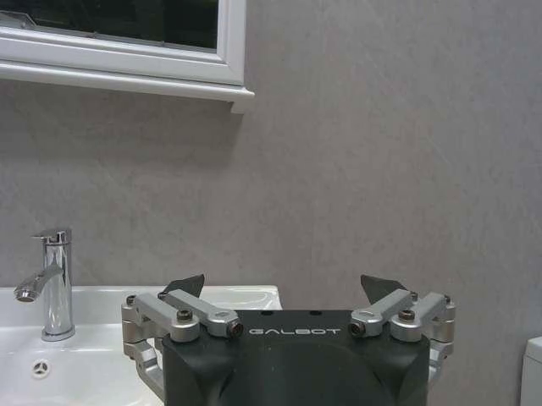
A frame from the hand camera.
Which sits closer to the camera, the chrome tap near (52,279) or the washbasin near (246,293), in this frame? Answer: The chrome tap
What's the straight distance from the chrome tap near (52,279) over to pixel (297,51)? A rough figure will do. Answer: 64 centimeters
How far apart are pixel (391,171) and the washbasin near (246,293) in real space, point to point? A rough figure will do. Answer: 43 centimeters
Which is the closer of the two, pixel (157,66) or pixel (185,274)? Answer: Pixel (157,66)
